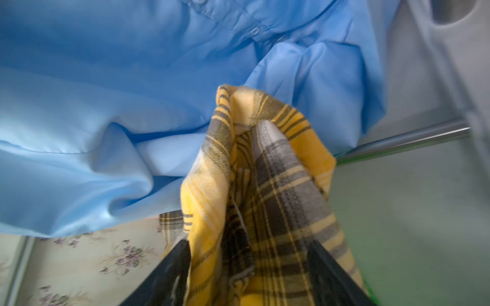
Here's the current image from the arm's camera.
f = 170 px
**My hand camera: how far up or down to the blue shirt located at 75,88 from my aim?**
up 7.1 centimetres

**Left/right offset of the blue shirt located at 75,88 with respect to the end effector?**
left 12.6 centimetres

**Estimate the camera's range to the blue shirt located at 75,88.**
approximately 12.4 centimetres

